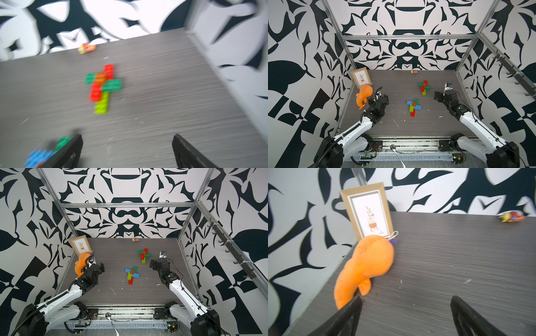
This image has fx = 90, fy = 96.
Operator: the orange plush whale at column 366, row 265 less than 400 millimetres from the end effector fingertips
[A] Yes [B] No
Robot: [A]
